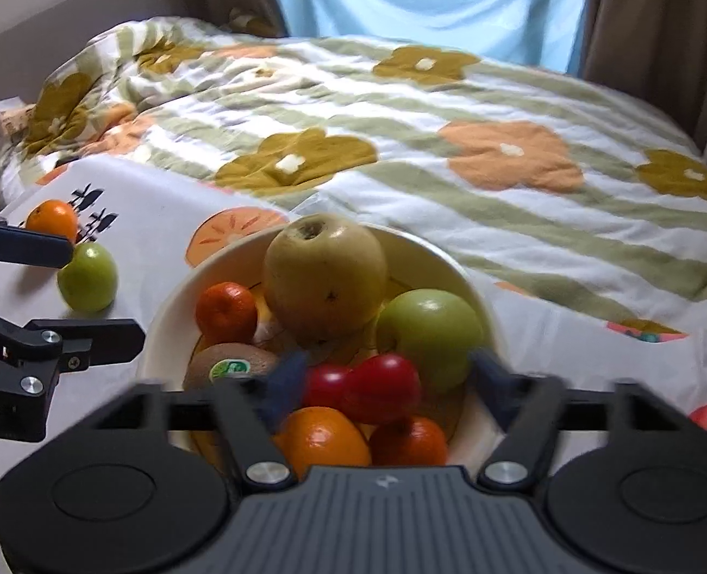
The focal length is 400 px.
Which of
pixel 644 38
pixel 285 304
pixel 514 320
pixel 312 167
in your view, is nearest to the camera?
pixel 285 304

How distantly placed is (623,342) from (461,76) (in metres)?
0.904

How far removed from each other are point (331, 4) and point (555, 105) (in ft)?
3.509

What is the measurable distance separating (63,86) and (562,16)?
161.0cm

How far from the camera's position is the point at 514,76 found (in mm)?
893

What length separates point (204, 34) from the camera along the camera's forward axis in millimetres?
1269

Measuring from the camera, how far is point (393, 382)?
16.1cm

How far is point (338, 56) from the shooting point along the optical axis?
3.531ft

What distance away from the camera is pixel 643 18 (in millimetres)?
751

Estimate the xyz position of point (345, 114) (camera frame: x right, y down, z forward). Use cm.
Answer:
(-2.1, -37.4, 82.8)

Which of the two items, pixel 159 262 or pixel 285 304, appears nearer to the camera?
pixel 285 304

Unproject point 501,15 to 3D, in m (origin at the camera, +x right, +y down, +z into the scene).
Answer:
(0.507, -0.953, 1.117)

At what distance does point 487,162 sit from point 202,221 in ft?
1.729

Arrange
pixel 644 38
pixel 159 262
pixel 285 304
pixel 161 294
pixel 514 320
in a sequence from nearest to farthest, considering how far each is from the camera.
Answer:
pixel 285 304
pixel 514 320
pixel 161 294
pixel 159 262
pixel 644 38

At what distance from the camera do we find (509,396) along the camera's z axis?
0.307 ft

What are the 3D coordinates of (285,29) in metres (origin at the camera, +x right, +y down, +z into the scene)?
(-0.319, -1.112, 1.491)

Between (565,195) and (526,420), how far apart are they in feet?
2.141

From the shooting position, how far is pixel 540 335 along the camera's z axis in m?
0.239

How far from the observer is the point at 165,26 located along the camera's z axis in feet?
3.686

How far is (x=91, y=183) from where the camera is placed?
403 millimetres

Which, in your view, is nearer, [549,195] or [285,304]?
[285,304]

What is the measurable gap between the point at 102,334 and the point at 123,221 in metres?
0.267

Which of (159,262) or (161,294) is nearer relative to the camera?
(161,294)
